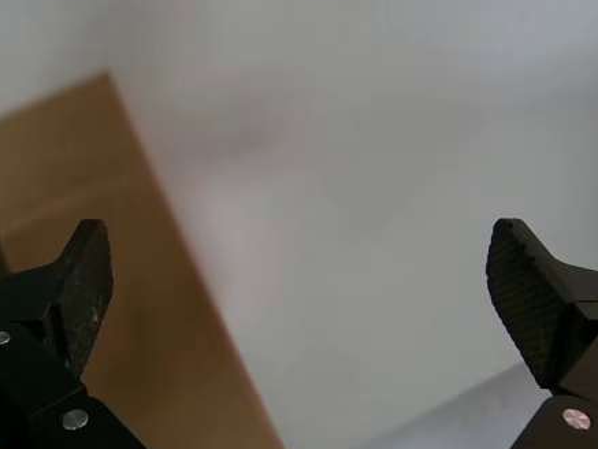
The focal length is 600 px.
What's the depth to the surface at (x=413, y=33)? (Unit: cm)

45.5 centimeters

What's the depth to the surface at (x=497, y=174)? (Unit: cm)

50.8 centimeters

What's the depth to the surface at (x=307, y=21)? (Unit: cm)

42.7 centimeters

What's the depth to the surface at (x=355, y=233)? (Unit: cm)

48.3 centimeters

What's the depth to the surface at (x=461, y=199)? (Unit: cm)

50.4 centimeters

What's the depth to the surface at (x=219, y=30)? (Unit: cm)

40.9 centimeters

